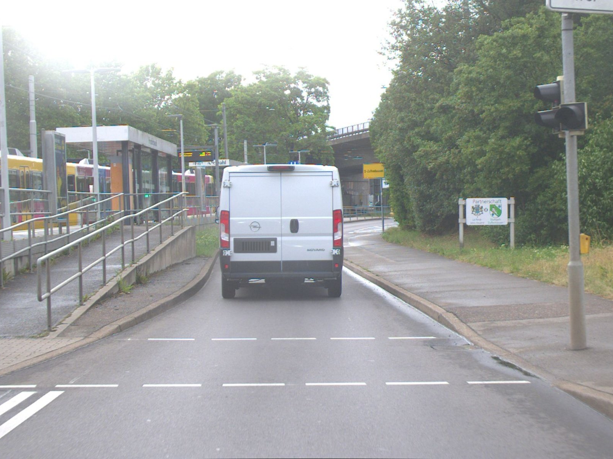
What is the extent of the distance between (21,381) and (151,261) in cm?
1289

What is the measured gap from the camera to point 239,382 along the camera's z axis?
434 inches

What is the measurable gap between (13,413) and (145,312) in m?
7.75

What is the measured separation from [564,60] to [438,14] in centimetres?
1084

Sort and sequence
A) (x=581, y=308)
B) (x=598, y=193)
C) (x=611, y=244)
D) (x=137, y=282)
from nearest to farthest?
(x=581, y=308) → (x=137, y=282) → (x=611, y=244) → (x=598, y=193)

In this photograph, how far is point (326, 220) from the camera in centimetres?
2063

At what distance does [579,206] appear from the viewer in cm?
3076

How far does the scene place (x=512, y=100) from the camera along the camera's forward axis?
32945mm

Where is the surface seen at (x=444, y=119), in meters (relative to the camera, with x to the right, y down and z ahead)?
(4.07, -3.23, 38.54)

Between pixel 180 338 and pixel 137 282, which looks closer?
pixel 180 338

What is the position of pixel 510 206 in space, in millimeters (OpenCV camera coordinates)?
(4928, -556, 31791)

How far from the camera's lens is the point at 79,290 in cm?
1924

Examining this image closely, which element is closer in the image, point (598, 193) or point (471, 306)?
point (471, 306)

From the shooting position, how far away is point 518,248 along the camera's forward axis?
29149 millimetres

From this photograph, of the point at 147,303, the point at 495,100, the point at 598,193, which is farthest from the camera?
the point at 495,100

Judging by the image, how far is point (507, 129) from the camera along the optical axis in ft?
109

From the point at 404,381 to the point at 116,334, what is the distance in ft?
16.5

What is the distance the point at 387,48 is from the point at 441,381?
106ft

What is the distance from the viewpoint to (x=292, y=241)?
813 inches

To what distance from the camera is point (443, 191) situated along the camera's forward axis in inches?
1708

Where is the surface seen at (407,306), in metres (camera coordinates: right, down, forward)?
(1.47, 1.12, 19.09)

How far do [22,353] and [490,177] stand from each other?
71.4ft

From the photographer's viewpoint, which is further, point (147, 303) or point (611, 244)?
point (611, 244)
